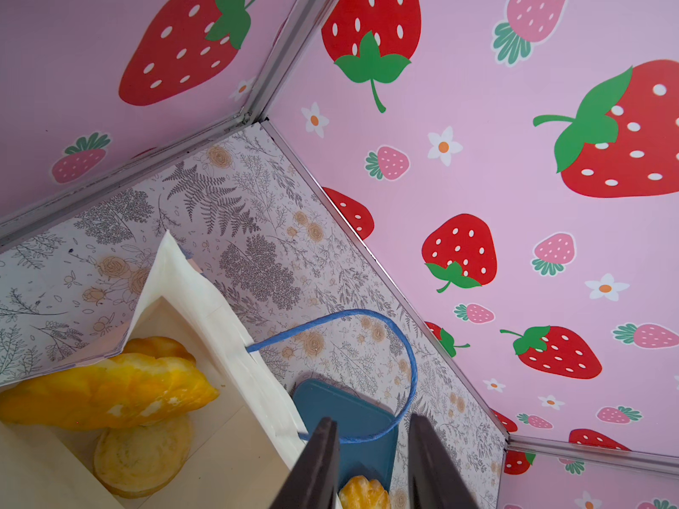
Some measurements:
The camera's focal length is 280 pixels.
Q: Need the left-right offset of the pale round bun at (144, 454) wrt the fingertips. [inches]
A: Left 9.9 inches.
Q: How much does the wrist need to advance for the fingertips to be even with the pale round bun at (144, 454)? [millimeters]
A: Approximately 125 millimeters.
